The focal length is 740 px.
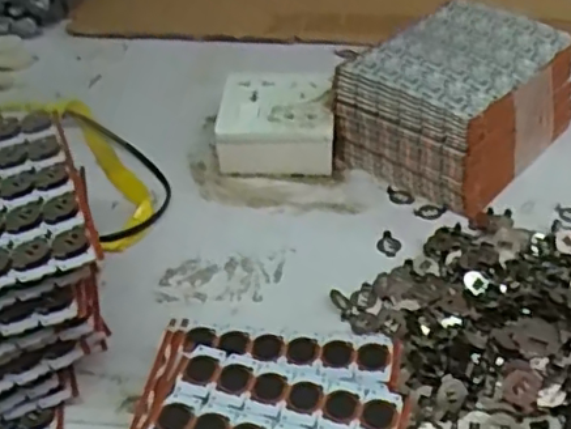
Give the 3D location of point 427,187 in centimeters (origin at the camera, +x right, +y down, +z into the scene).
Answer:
(10.2, -1.9, 52.8)

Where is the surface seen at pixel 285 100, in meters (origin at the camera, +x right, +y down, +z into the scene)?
(0.000, -0.088, 0.574)

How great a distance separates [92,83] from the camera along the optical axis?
69.3 centimetres

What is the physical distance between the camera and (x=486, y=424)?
0.378 m

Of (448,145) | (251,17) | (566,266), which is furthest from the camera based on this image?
(251,17)

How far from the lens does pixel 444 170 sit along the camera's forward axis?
1.657ft

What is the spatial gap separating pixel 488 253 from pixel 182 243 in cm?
20.2

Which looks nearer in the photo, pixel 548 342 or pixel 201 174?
pixel 548 342

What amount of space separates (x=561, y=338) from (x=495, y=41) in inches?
10.51

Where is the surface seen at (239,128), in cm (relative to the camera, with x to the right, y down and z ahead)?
(-3.4, -6.3, 55.0)

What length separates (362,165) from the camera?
0.564 metres

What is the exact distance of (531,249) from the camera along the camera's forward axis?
472 mm

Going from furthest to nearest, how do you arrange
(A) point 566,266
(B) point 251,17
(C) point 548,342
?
(B) point 251,17, (A) point 566,266, (C) point 548,342

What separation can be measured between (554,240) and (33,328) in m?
0.322

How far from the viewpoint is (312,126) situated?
0.548m

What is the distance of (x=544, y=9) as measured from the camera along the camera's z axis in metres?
0.760

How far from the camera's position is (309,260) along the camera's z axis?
490mm

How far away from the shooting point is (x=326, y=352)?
1.256ft

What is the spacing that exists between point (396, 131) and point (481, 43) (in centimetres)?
10.5

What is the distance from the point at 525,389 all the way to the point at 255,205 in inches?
9.42

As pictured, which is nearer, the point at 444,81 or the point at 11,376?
the point at 11,376

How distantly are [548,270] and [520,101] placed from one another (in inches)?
5.35
